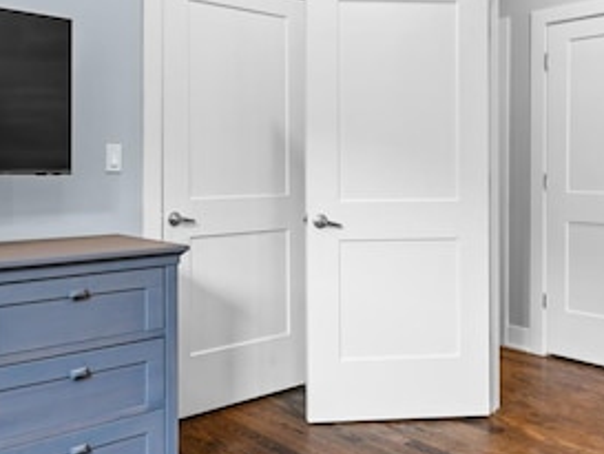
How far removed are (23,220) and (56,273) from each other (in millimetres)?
589

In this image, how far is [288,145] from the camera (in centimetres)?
353

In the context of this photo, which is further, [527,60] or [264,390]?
[527,60]

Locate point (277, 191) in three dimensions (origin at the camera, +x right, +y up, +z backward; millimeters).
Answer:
(-128, 180, -3504)

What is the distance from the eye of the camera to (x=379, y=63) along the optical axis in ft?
10.4

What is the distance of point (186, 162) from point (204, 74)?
41cm

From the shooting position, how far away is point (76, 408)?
2156mm

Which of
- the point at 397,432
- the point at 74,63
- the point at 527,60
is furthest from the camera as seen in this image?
the point at 527,60

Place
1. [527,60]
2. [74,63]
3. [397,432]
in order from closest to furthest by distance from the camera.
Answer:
1. [74,63]
2. [397,432]
3. [527,60]

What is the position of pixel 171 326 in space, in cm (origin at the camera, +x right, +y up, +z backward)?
(-44, -32, -238)

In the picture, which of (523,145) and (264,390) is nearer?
(264,390)

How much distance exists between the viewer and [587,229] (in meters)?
4.35

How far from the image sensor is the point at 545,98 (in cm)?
443

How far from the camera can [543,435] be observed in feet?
10.5

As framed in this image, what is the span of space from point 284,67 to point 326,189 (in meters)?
0.69

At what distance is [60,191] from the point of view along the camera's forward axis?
2.66 metres

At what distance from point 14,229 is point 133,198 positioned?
538mm

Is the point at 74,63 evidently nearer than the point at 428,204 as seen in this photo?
Yes

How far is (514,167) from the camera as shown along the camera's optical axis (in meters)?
4.64

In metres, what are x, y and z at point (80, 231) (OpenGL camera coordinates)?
(-0.87, -0.02, -2.74)

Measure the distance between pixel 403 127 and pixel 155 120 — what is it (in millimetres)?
1103

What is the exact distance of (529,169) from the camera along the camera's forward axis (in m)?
4.54

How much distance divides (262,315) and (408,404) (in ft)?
2.51
